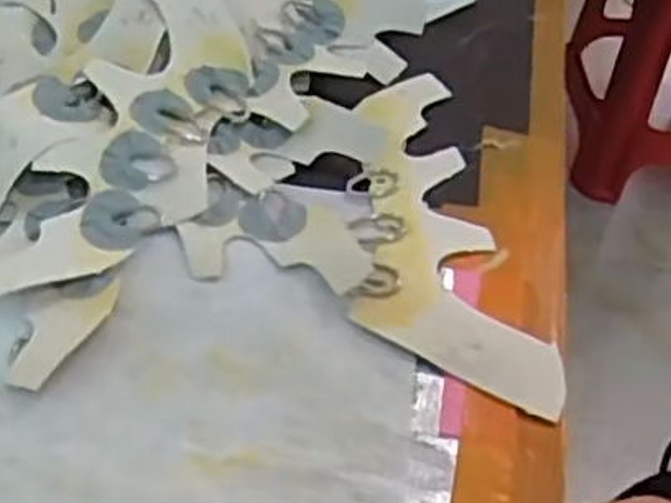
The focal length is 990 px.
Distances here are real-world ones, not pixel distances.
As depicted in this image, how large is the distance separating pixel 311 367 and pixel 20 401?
0.397 ft

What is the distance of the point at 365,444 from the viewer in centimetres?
41.1

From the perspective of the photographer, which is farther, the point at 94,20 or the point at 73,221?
the point at 94,20

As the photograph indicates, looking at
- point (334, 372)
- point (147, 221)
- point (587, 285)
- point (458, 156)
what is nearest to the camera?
point (334, 372)

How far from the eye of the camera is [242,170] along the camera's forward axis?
20.19 inches

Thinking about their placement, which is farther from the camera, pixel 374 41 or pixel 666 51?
pixel 666 51

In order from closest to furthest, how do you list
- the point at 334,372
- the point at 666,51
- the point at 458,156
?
the point at 334,372
the point at 458,156
the point at 666,51

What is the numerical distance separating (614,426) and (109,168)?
40.48 inches

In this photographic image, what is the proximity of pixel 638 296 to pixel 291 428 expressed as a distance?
1.221 meters

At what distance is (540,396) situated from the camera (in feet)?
1.407

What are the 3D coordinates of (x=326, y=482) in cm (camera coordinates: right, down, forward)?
(-0.4, 9.0, 40.0)

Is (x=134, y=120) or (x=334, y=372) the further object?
(x=134, y=120)

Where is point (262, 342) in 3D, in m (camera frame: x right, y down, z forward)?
(-0.032, 0.040, 0.443)

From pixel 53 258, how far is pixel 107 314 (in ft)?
0.125

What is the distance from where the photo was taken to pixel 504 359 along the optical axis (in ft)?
1.446

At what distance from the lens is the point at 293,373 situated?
43.3 centimetres

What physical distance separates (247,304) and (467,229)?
120 mm

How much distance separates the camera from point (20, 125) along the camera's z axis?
478mm

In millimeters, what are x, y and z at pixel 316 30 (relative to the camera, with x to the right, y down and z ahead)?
(-11, -132, 585)

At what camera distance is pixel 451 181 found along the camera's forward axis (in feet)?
1.731

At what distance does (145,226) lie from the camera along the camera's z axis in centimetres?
47.6

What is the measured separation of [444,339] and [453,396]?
0.088ft

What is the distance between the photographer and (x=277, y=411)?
41.9 centimetres
